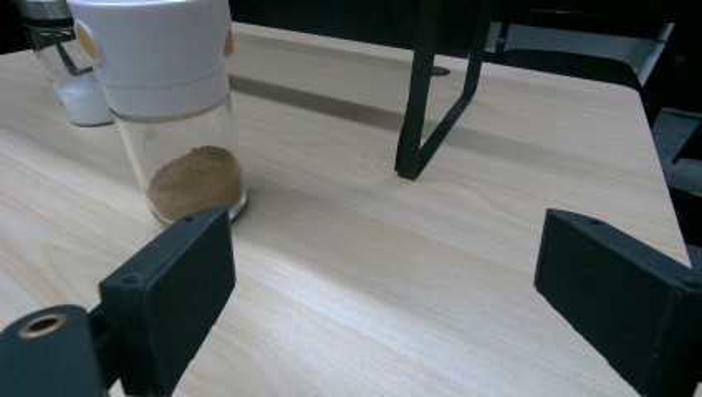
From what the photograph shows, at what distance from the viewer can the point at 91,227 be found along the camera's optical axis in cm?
28.5

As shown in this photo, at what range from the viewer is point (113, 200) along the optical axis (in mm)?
312

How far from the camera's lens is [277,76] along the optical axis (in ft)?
1.841

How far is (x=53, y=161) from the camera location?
0.363 metres

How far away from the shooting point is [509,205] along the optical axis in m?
0.310

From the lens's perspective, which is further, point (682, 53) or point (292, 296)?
point (682, 53)

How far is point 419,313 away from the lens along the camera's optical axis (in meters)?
0.224

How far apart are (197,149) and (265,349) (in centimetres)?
13.7

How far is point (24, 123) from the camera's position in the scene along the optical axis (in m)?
0.429

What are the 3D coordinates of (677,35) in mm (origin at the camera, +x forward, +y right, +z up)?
(1044, 953, 475)

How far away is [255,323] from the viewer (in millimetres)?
218

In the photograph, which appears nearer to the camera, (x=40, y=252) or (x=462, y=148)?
(x=40, y=252)

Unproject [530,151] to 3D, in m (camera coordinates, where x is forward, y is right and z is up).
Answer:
(0.383, 0.193, 0.050)

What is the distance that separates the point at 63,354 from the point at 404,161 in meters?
0.299

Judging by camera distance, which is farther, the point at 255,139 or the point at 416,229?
the point at 255,139

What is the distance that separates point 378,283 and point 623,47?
1.513 meters

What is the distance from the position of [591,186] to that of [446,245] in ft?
0.561

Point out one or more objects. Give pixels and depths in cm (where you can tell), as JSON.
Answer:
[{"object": "metal lid", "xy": [43, 10]}, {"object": "white cap", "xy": [177, 108], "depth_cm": 22.3}]
